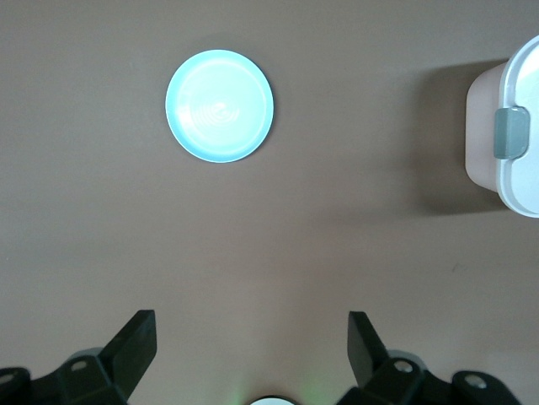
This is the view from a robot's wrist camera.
The blue plate is roughly 184mm across.
